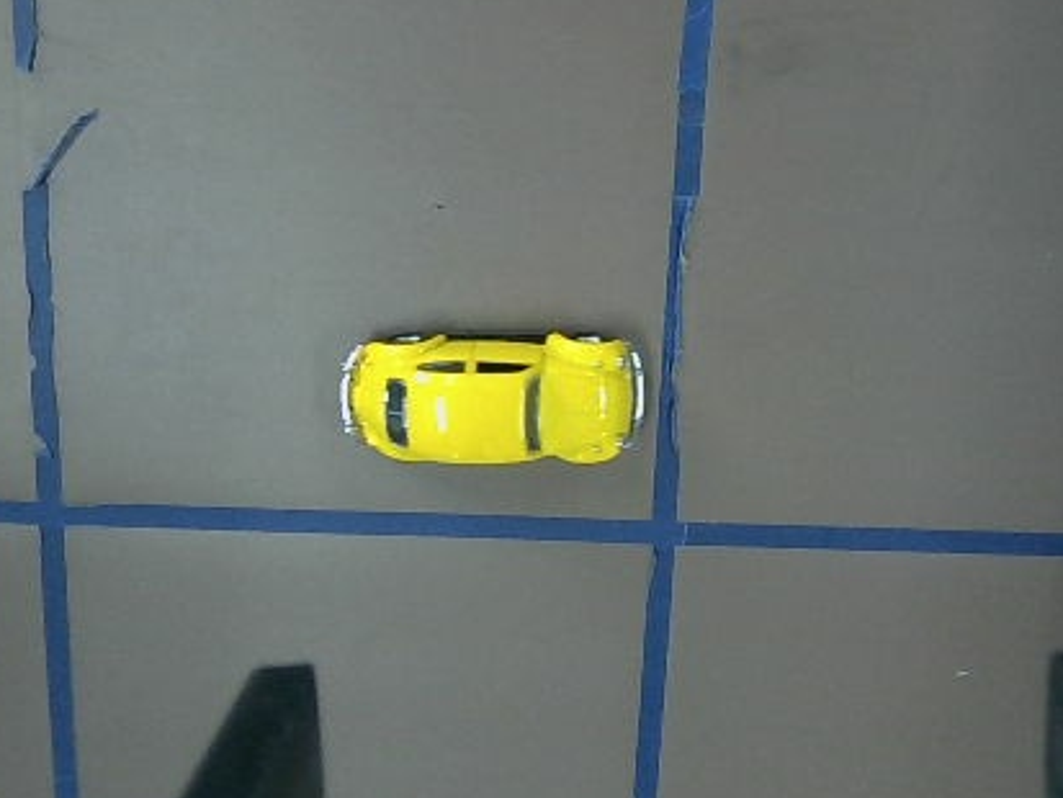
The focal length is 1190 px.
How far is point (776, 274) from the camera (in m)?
0.458
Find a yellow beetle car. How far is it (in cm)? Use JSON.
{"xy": [487, 400], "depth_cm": 42.9}
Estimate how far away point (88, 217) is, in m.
0.452
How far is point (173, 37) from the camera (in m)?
0.438
